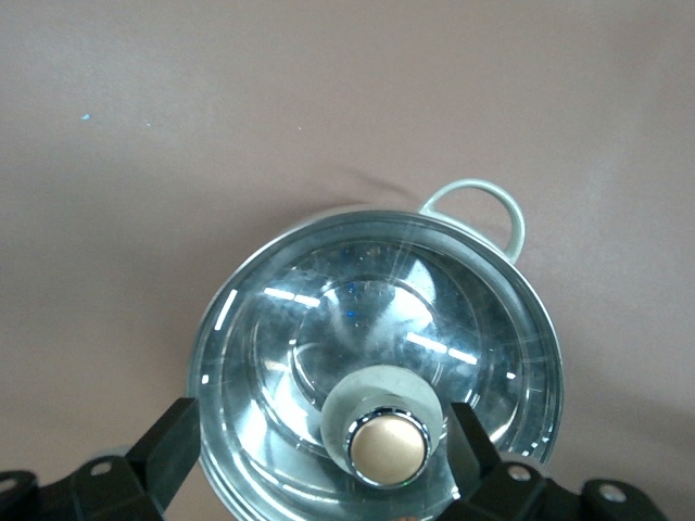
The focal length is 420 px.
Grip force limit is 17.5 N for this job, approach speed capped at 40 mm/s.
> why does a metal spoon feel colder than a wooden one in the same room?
Metal conducts heat away from your hand faster than wood does.
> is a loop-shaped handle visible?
Yes, a pale loop handle sticks out at the upper right of the pot.
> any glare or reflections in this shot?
Yes, there are bright light reflections across the shiny round surface.
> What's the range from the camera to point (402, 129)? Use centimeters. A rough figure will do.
38 centimetres.
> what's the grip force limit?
17.5 N
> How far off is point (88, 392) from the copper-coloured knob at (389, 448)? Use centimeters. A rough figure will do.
33 centimetres.
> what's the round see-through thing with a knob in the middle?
A glass pot lid
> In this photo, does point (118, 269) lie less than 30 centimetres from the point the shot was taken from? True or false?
False.
